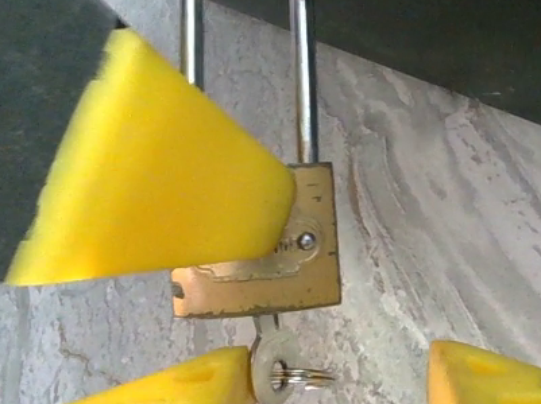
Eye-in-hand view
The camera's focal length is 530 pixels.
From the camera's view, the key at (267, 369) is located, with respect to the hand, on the left.
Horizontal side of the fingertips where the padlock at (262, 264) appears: left
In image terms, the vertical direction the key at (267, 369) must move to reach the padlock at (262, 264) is up.
